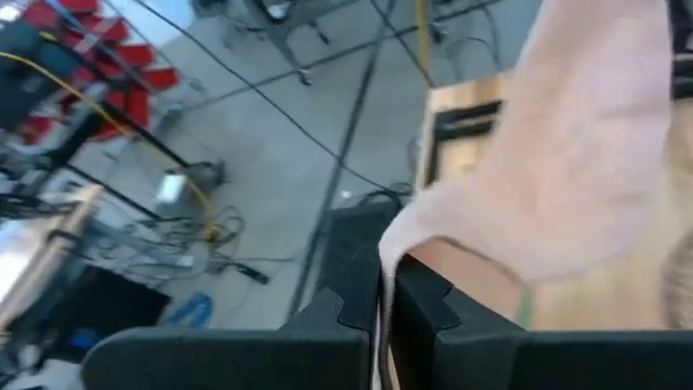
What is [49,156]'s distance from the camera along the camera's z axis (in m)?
2.034

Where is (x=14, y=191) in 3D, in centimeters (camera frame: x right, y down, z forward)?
(-186.2, -3.9, 193.0)

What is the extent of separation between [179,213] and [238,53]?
7.931 feet

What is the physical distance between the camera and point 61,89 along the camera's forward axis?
2088 millimetres

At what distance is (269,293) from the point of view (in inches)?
75.44

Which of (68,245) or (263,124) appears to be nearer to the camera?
(68,245)

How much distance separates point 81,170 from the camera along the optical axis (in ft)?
7.471

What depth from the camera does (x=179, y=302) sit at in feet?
7.316

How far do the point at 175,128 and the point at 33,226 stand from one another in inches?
87.61

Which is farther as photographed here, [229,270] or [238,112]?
[238,112]

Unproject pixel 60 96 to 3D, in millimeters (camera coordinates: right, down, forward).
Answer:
(-1745, -612, 2091)

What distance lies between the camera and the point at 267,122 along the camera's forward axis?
9.948ft

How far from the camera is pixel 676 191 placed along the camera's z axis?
504 mm

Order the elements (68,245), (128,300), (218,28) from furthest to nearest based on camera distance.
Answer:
(218,28) > (128,300) > (68,245)

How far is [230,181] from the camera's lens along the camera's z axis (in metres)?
2.783

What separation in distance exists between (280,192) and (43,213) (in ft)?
4.414

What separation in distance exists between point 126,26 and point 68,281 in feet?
9.494
